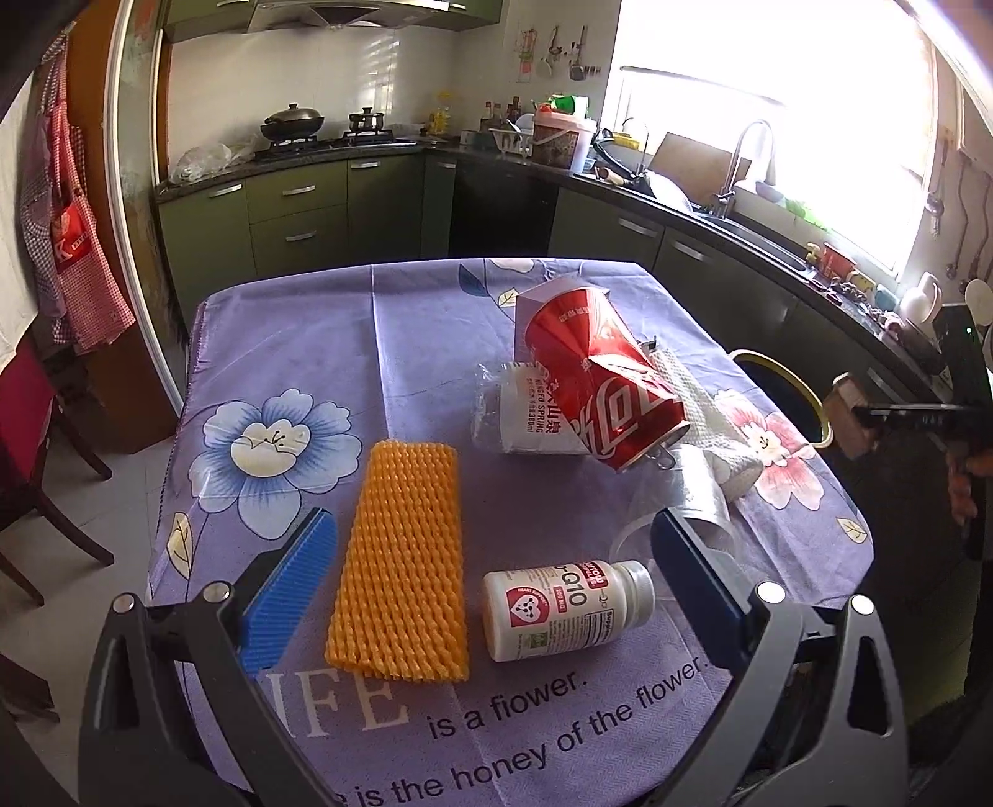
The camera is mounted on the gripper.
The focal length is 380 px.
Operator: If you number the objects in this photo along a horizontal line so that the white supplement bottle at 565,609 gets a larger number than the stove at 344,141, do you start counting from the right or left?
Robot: left
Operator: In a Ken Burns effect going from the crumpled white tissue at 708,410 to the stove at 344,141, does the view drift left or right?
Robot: left
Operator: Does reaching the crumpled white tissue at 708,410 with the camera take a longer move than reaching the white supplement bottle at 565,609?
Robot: yes
